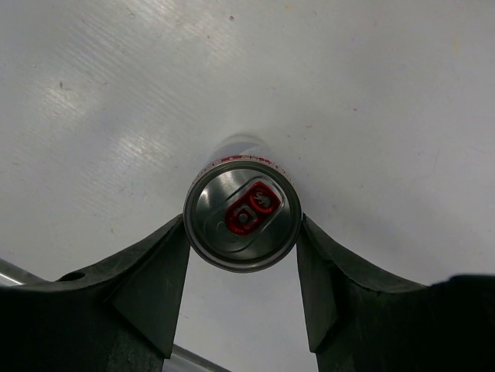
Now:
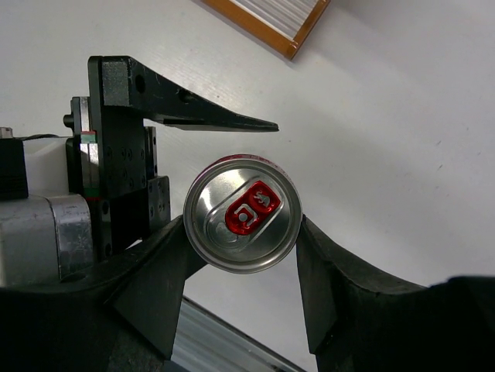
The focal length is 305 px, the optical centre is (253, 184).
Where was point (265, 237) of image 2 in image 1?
moved
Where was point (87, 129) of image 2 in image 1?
moved
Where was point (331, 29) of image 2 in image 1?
out of view
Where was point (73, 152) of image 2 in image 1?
moved
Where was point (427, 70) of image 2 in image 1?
out of view
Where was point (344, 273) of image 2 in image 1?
on the gripper
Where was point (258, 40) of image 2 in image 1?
out of view
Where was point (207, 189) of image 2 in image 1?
moved
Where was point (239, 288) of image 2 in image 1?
[257, 333]
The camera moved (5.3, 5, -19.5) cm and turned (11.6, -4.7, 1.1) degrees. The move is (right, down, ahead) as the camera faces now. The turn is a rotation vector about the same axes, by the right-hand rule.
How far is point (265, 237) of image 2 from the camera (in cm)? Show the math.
In image 1: it moved, so can't triangulate
Depth: about 13.3 cm
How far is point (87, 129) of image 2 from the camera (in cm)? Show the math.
In image 1: it moved, so can't triangulate
Depth: about 12.9 cm
